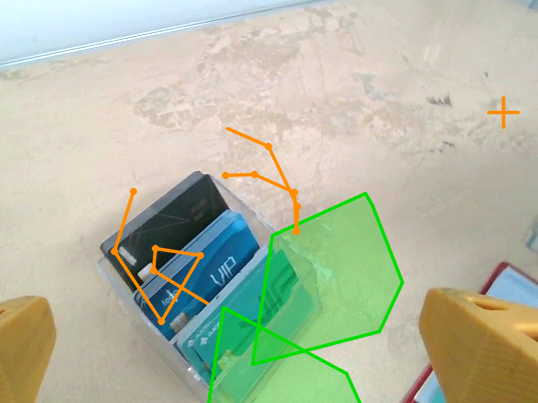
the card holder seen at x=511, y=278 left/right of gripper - Right
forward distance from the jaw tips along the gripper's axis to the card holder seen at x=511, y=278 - 159mm
